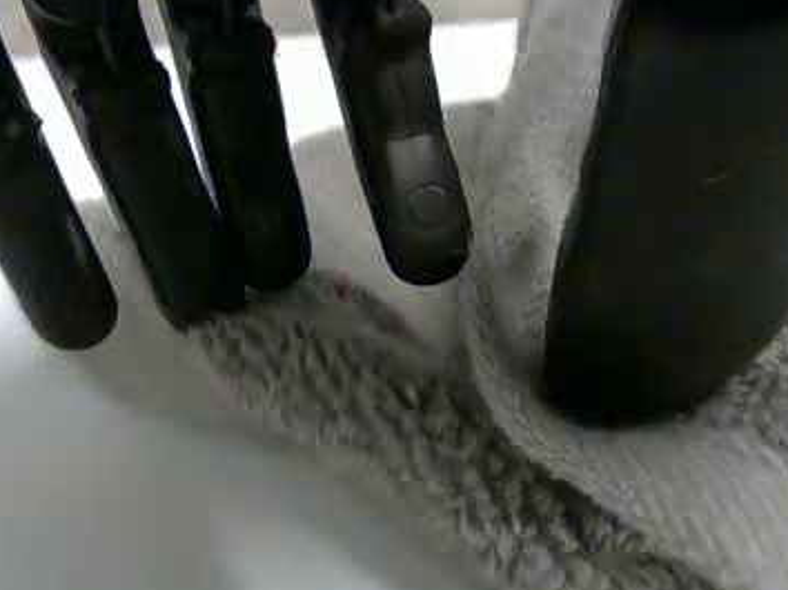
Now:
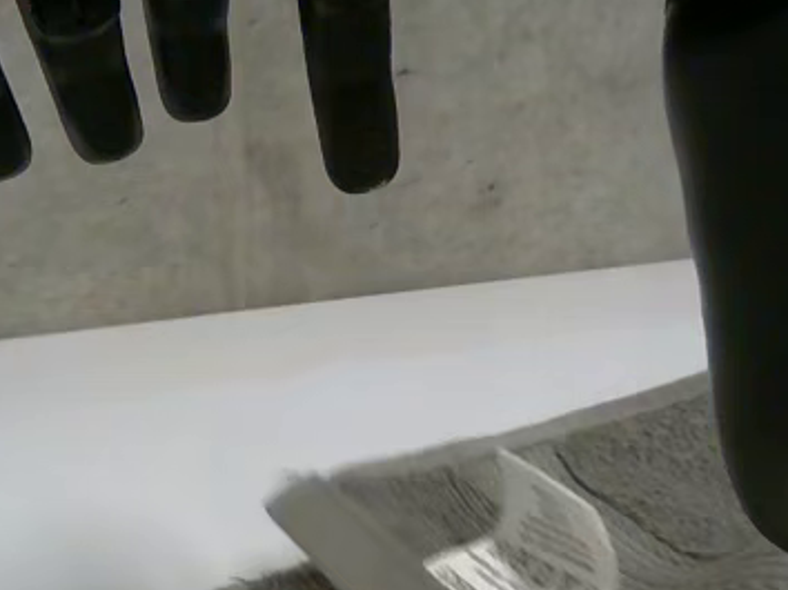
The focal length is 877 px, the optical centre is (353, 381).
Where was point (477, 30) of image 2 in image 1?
out of view
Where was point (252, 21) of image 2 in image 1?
out of view
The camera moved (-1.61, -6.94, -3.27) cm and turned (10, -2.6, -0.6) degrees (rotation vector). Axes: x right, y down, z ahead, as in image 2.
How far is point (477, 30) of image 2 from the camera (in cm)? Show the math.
In image 1: out of view, so can't triangulate
Depth by eye ≈ 66.2 cm
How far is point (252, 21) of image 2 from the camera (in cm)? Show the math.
In image 1: out of view, so can't triangulate
Depth by eye ≈ 59.8 cm
